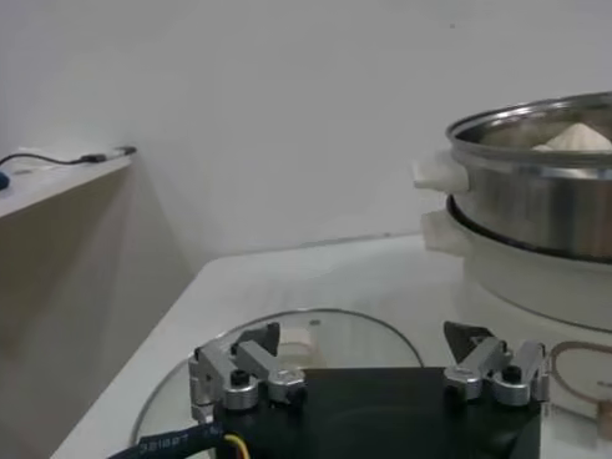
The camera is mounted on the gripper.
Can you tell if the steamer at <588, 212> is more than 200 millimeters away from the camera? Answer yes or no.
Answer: yes
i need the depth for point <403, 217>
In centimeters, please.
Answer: Point <403, 217> sits about 70.8 centimeters away.
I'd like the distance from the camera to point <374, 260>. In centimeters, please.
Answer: Somewhere near 64.7 centimeters.
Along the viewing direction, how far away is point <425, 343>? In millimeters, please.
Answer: Close to 438 millimeters.
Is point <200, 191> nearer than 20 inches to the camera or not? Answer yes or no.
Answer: no
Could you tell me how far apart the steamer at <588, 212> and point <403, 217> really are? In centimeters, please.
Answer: 46.3 centimeters
